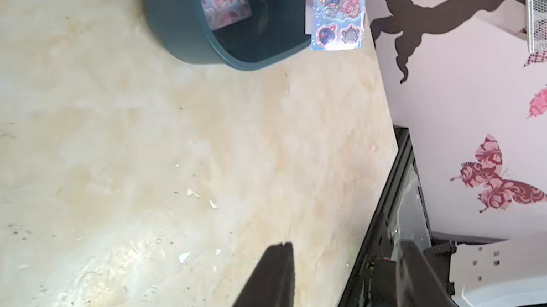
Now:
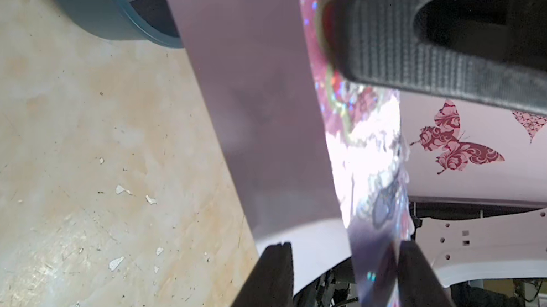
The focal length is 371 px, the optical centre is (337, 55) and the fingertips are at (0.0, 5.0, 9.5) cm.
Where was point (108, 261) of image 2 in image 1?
[178, 254]
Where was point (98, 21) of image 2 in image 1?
[183, 47]
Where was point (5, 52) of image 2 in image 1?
[115, 70]
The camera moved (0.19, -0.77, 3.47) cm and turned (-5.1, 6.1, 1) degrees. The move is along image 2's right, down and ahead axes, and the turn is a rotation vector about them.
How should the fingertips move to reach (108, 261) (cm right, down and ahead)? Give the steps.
In image 1: (178, 254)
Lens distortion: small
Without the rotation = (178, 254) rotated by (5.1, -6.1, -1) degrees = (140, 225)
Disparity in y = 225 - 261 = -36 px
Pixels from centre = 225 - 55 = 170 px
Depth = (focal length * move down - pixels from centre * move ahead) / disparity = (371 * (-0.77) - 170 * 3.47) / (-36) = (-285.67 - 589.9) / (-36) = -875.57 / (-36) = 24.3 cm
Right of the camera ≈ -15.0 cm
Down from the camera ≈ 12.7 cm
From the fingertips = (right, down, depth) - fingertips = (-15.0, 12.7, 24.3) - (0.0, 5.0, 9.5) = (-15.0, 7.7, 14.8) cm
Would closing now pinch that exact spot? no
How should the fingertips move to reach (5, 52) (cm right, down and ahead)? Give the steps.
In image 1: (115, 70)
Lens distortion: small
Without the rotation = (115, 70) rotated by (5.1, -6.1, -1) degrees = (58, 41)
Disparity in x = 58 - 5 = 53 px
Pixels from centre = 58 - 337 = -279 px
Depth = (focal length * move right - pixels from centre * move ahead) / disparity = (371 * 0.19 - (-279) * 3.47) / 53 = (70.49 - (-968.13)) / 53 = 1038.62 / 53 = 19.6 cm
Right of the camera = (x - centre x) * depth / focal length = (5 - 337) * 19.6 / 371 = -17.5 cm
Down from the camera = (y - centre y) * depth / focal length = (52 - 55) * 19.6 / 371 = -0.2 cm
From the fingertips = (right, down, depth) - fingertips = (-17.5, -0.2, 19.6) - (0.0, 5.0, 9.5) = (-17.5, -5.2, 10.1) cm
Would closing now pinch that exact spot? no
